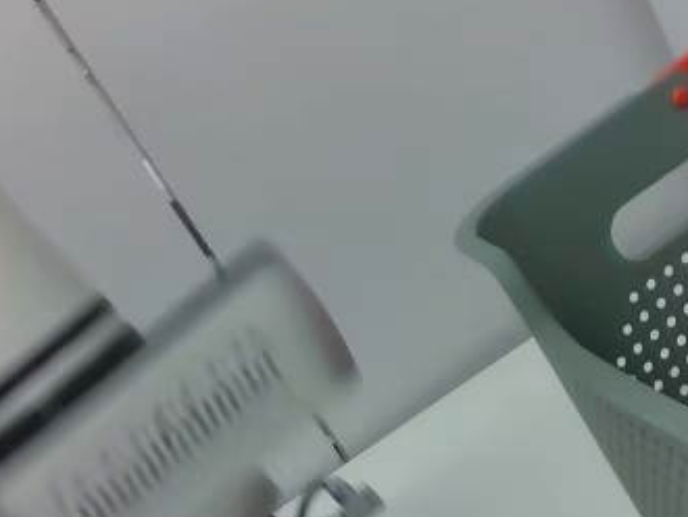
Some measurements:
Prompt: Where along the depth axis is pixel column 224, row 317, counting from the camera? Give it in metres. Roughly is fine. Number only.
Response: 0.34

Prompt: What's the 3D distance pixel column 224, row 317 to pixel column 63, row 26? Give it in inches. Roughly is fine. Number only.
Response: 18

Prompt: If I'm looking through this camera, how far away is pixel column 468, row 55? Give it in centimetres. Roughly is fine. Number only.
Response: 82

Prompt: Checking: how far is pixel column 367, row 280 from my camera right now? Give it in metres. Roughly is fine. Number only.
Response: 0.83

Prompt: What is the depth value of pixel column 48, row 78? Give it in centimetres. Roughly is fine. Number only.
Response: 75

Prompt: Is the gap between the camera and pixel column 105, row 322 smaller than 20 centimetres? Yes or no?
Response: no

